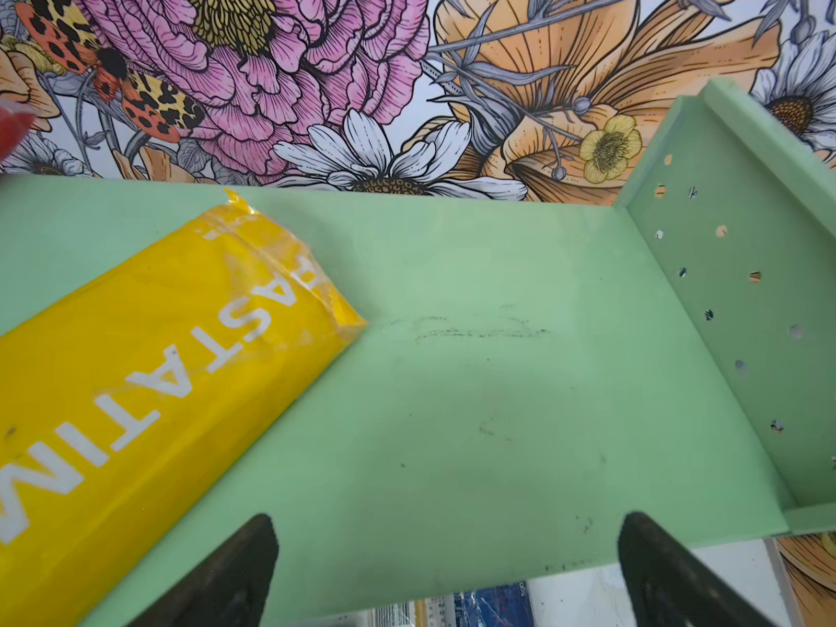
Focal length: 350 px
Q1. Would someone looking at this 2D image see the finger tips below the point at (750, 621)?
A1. no

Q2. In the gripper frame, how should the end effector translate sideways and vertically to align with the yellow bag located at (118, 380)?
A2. left 10.5 cm, then up 2.3 cm

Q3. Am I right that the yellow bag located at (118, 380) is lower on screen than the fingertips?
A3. no

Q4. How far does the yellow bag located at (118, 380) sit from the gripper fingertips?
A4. about 11.3 cm

